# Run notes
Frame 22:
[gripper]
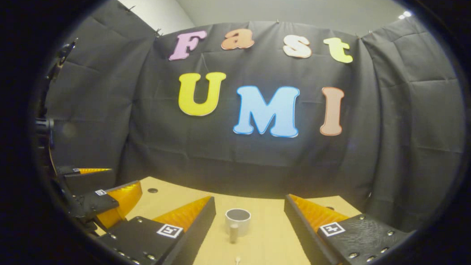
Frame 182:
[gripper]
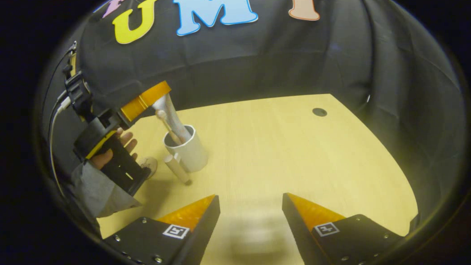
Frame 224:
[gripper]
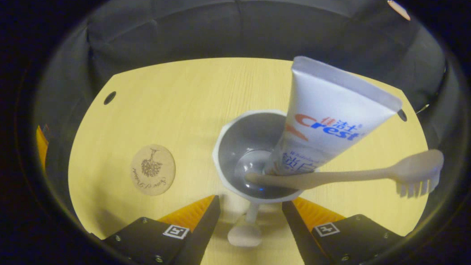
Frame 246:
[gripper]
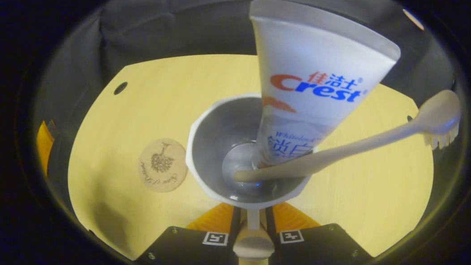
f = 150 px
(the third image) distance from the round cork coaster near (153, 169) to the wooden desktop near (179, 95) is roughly 17.0 centimeters
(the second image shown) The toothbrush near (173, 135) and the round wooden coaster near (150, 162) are 18.9 centimeters apart.
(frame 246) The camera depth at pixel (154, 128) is 22.8 centimeters.
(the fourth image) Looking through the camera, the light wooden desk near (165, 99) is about 26.3 centimeters away.
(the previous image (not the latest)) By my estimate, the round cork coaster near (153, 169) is 19.2 centimeters from the camera.
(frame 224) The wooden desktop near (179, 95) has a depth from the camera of 27.3 centimeters.
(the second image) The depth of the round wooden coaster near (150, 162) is 37.0 centimeters.
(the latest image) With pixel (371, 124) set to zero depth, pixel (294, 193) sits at -12.3 centimeters.
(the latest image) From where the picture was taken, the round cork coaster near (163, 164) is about 19.0 centimeters away.
